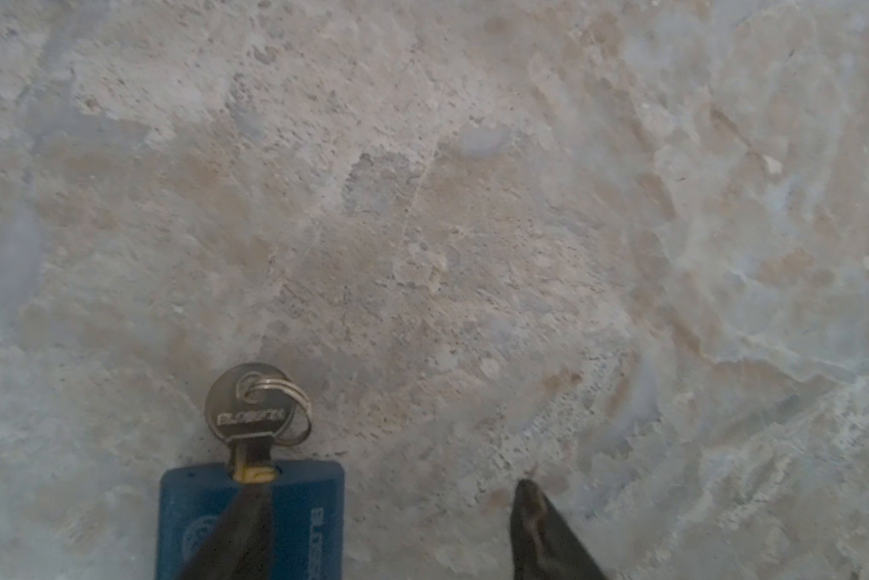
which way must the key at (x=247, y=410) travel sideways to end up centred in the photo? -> Right
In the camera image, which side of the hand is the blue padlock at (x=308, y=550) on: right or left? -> Left
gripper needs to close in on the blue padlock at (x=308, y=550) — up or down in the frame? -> Down
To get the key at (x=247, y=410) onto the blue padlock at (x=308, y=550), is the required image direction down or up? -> Down
